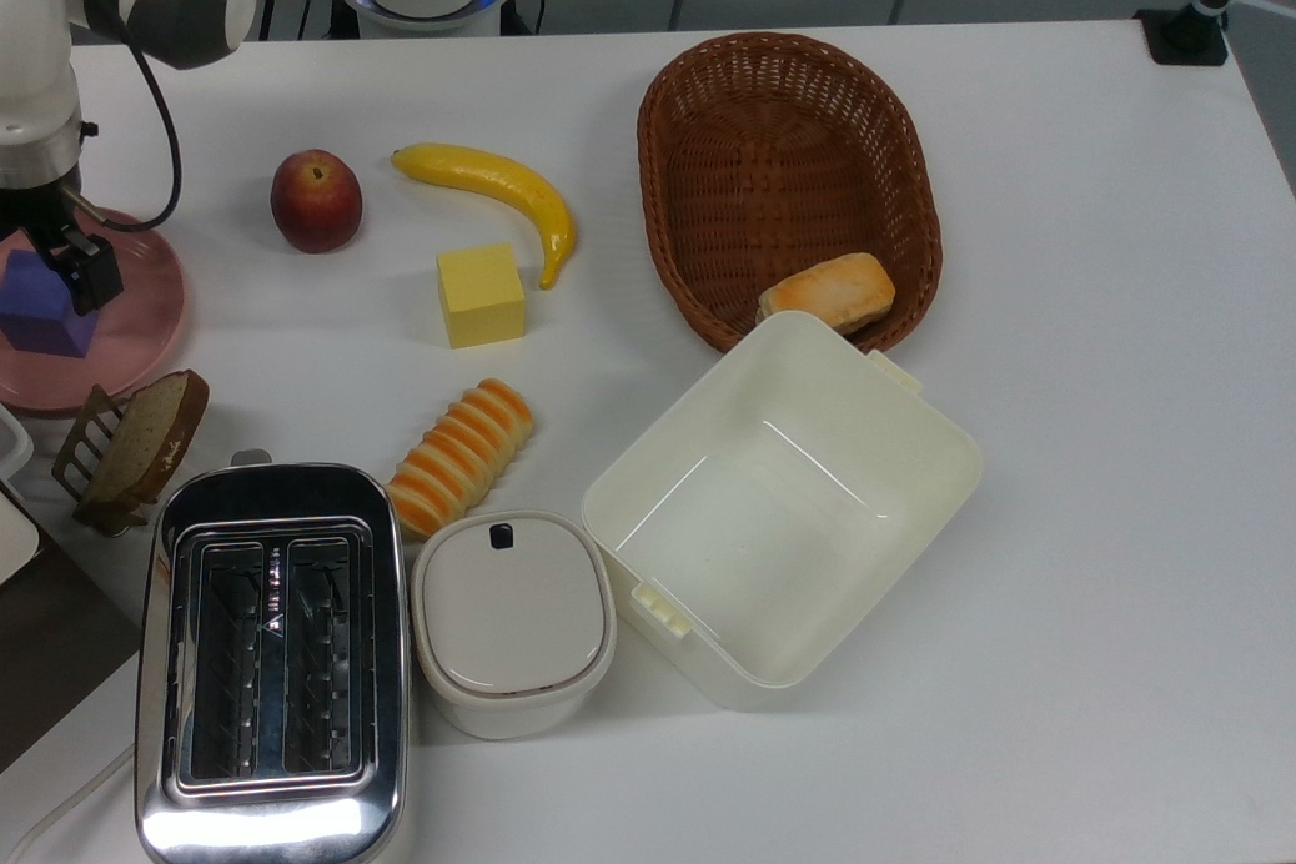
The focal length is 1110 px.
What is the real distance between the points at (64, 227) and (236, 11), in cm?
21.7
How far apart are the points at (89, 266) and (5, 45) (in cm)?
20.8
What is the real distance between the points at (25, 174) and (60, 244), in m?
0.09
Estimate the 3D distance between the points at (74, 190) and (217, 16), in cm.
18.0
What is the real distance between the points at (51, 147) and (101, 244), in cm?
10.6
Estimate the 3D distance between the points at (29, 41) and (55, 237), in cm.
20.2
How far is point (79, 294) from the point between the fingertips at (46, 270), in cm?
7.2
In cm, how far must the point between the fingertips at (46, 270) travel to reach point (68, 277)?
7.4
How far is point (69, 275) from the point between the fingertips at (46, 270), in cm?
7.4
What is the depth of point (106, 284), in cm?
84.5
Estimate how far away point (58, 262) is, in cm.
82.6
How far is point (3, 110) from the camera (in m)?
0.66
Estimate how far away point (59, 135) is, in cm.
70.3
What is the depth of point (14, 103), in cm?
65.6
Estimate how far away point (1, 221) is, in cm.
77.1
